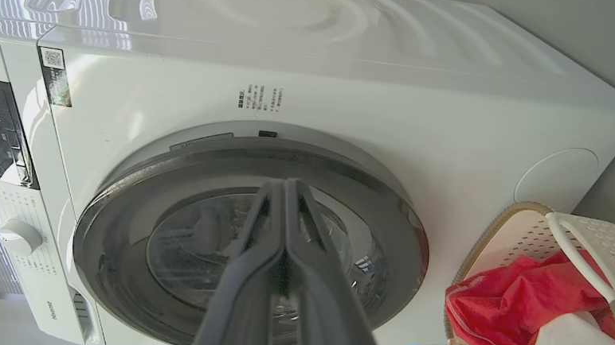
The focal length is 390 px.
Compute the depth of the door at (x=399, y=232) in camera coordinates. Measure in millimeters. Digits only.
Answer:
502
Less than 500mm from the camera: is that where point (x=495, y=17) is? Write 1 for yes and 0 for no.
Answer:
0
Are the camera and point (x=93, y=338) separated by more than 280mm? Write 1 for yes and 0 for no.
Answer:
1
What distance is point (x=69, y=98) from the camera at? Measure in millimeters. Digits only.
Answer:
394
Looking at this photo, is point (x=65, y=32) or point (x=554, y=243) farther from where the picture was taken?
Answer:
point (x=554, y=243)
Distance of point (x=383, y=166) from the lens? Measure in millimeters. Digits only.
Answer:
473
